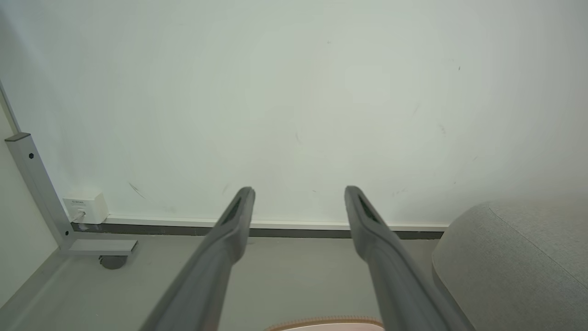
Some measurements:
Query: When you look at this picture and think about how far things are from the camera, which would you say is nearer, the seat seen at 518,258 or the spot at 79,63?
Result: The seat seen at 518,258.
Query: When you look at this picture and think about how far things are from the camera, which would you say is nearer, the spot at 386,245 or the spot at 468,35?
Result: The spot at 386,245.
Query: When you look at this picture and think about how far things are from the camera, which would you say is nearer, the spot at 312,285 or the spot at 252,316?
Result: The spot at 252,316.
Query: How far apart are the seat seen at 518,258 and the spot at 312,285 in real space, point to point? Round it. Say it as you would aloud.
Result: Forty-five centimetres.
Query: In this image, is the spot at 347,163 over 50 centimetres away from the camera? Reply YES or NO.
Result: YES.
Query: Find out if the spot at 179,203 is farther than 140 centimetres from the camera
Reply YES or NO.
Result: NO.
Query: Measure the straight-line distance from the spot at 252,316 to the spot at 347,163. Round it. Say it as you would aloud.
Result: Forty-five centimetres.
